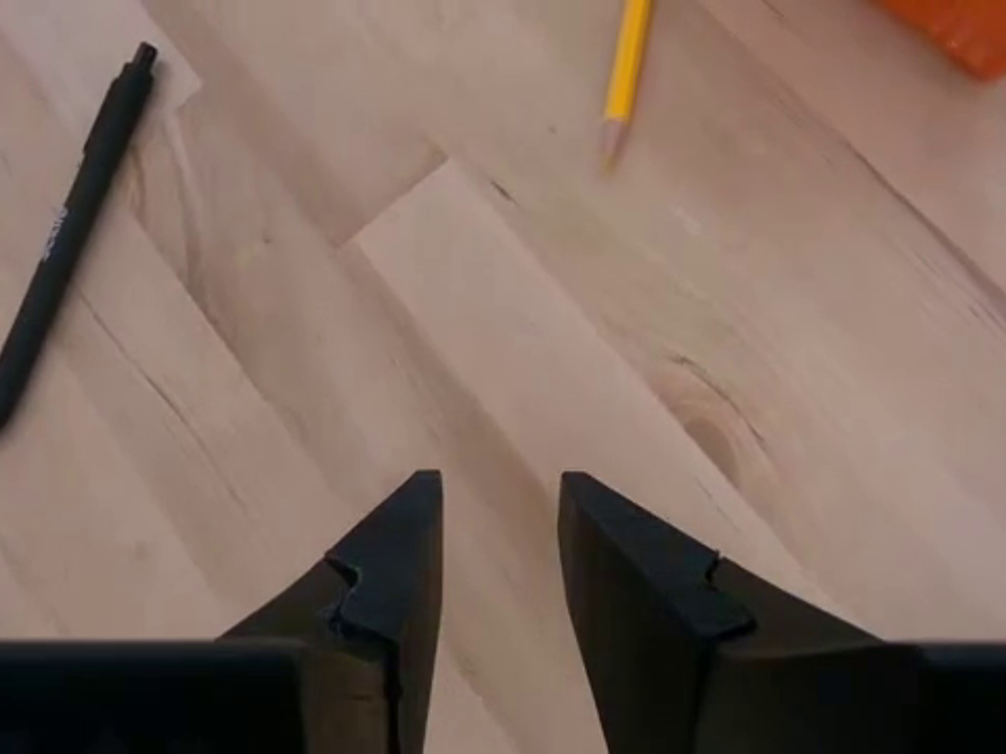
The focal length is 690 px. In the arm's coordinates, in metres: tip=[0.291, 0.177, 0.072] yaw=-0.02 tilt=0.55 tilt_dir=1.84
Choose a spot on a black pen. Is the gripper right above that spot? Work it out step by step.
Black pen: pixel (61, 231)
Where the gripper would land: (534, 498)
Offset right in the image ≈ -0.153 m
Offset up in the image ≈ 0.086 m
Image right, in the arm's axes = (cos(yaw), sin(yaw)) = (cos(-0.02), sin(-0.02)) = (1.000, -0.020)
Image up, in the arm's axes = (-sin(yaw), cos(yaw)) = (0.020, 1.000)
Move = offset right × image right + offset up × image up = -0.153 × (1.000, -0.020) + 0.086 × (0.020, 1.000) = (-0.151, 0.089) m
Target = tip + move = (0.291, 0.177) + (-0.151, 0.089) = (0.140, 0.266) m
Distance to move = √((-0.151)² + 0.089²) = 0.175 m
Lined up (within 0.02 m)? 0.175 ≥ 0.02, so no
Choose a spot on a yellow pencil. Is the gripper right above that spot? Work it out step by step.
Yellow pencil: pixel (625, 76)
Where the gripper would land: (534, 498)
Offset right in the image ≈ 0.029 m
Offset up in the image ≈ 0.127 m
Image right, in the arm's axes = (cos(yaw), sin(yaw)) = (cos(-0.02), sin(-0.02)) = (1.000, -0.020)
Image up, in the arm's axes = (-sin(yaw), cos(yaw)) = (0.020, 1.000)
Move = offset right × image right + offset up × image up = 0.029 × (1.000, -0.020) + 0.127 × (0.020, 1.000) = (0.032, 0.126) m
Target = tip + move = (0.291, 0.177) + (0.032, 0.126) = (0.323, 0.303) m
Distance to move = √(0.032² + 0.126²) = 0.130 m
Lined up (within 0.02 m)? 0.130 ≥ 0.02, so no
